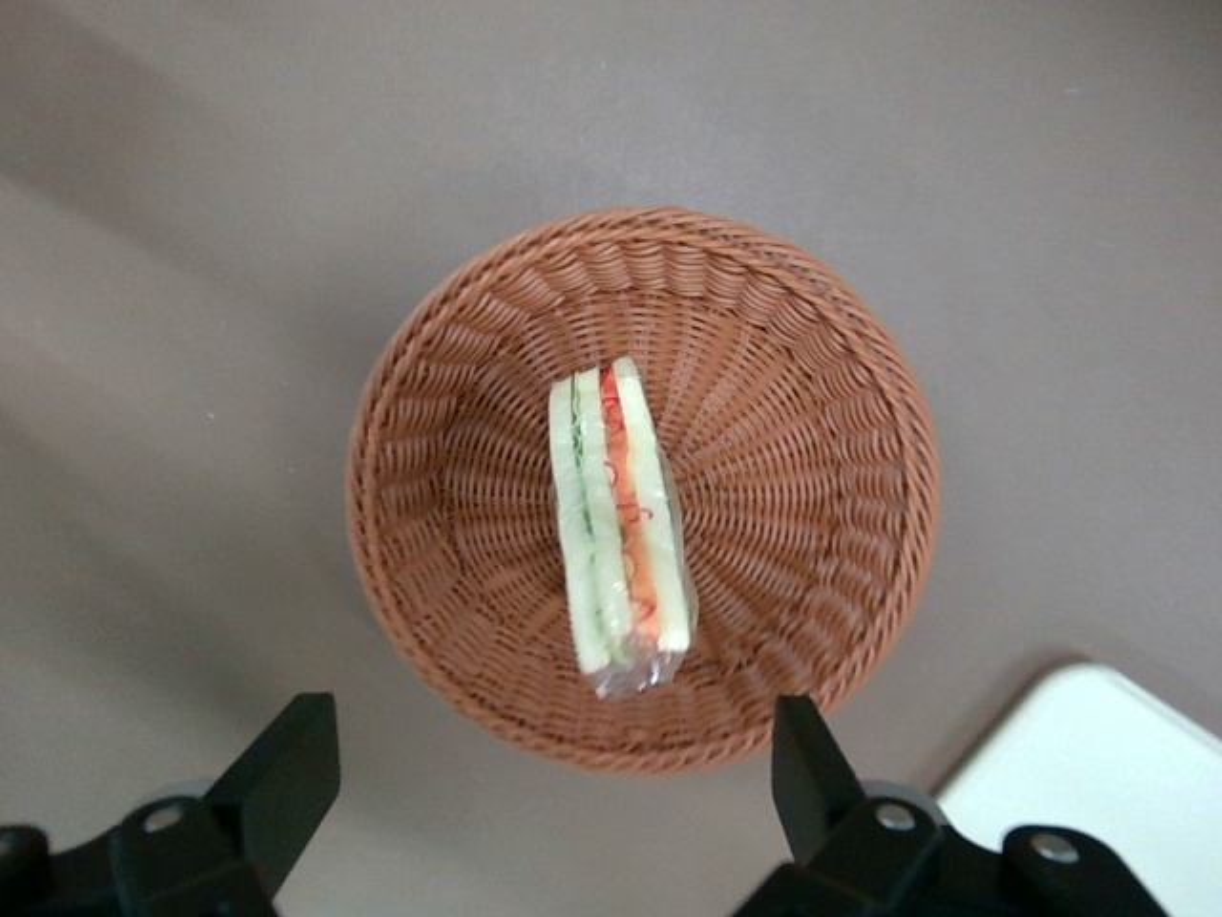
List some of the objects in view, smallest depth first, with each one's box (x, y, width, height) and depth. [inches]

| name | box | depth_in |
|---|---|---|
| wrapped sandwich | [550, 357, 147, 340] | 12.2 |
| brown wicker basket | [348, 208, 590, 564] | 15.6 |
| white rectangular object | [938, 663, 284, 254] | 17.6 |

